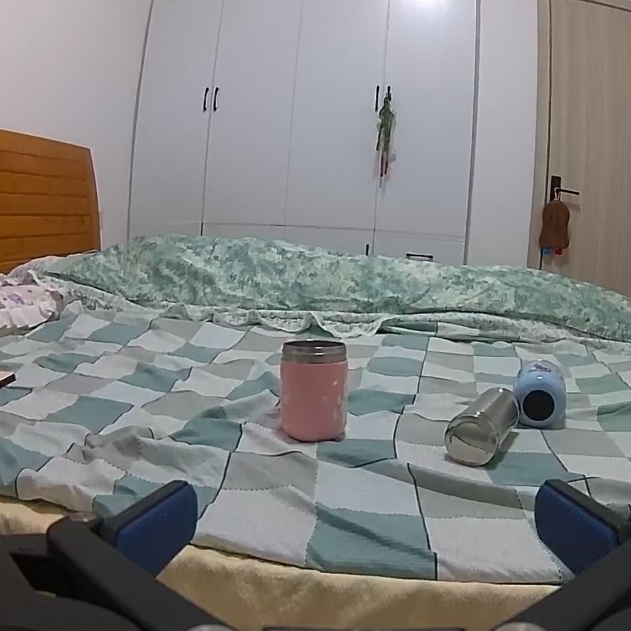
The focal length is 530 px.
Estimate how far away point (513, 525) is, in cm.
45.3
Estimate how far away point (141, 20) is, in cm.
219.9
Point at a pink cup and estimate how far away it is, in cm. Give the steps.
Pixel: (314, 390)
Edges: (280, 390), (346, 390)
Apparent size = 346 - 280 = 66 px
Actual size ≈ 7.9 cm
Distance from the camera = focal length * actual size / apparent size = 530 * 7.9 / 66 = 63.4 cm
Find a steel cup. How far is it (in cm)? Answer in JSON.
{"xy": [481, 424], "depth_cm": 59.3}
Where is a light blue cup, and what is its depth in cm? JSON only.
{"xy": [540, 394], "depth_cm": 71.4}
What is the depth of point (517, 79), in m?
2.230
